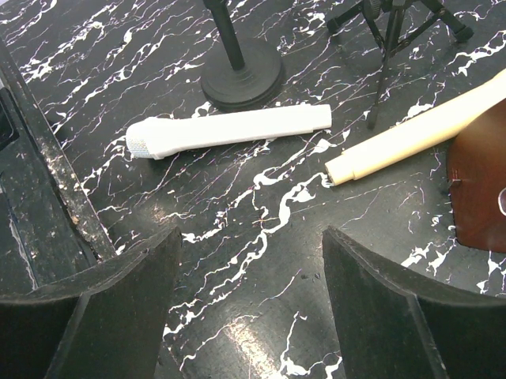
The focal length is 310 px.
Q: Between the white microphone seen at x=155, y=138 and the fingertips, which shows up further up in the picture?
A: In the picture, the white microphone seen at x=155, y=138 appears further up.
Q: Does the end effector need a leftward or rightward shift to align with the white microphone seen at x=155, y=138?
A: Easy: left.
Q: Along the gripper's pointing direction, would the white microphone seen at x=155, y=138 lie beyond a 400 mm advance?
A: no
